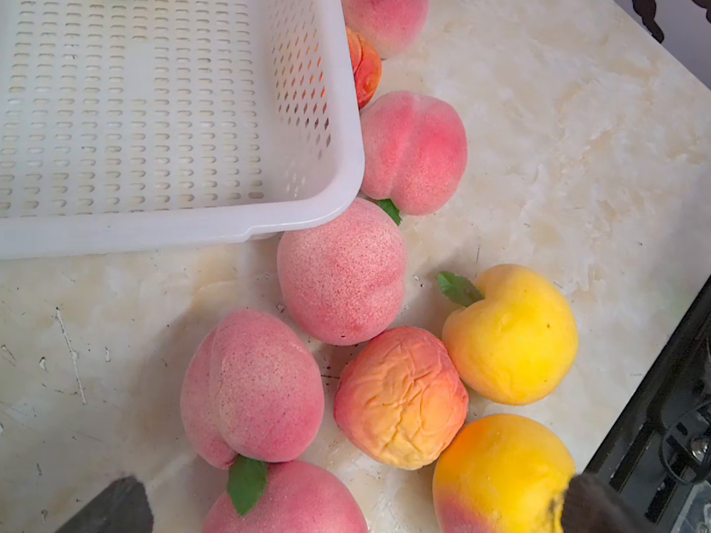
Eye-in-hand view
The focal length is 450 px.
1. If y grows downward from the top of the photo, does the wrinkled orange peach at <401, 402> have a bigger y than the green leaf at <245, 488>?
No.
2. True or false: from the camera, it is false that the wrinkled orange peach at <401, 402> is right of the green leaf at <245, 488>?
False.
3. With the camera looking straight north, which compass direction, west or east, leads from the wrinkled orange peach at <401, 402> toward the green leaf at <245, 488>?
West.
4. Ranking the objects by how close they appear to the image's bottom edge, closest first, does the fuzzy pink round peach at <254, 385> rank above the green leaf at <245, 488>?
No.
